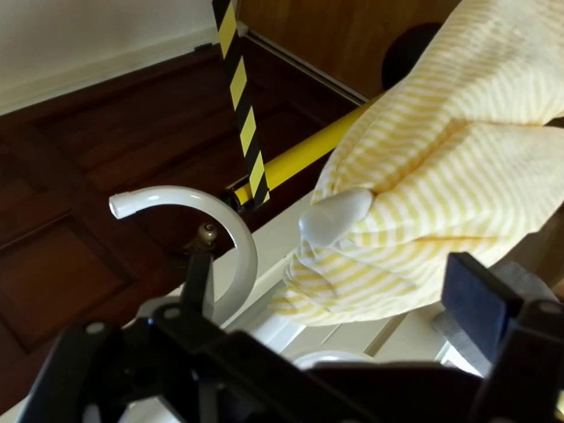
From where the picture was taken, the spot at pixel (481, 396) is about 7.8 cm away.
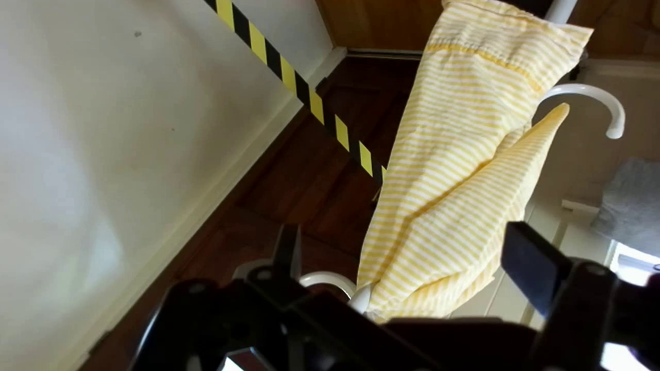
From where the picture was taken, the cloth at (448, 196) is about 35.8 cm away.
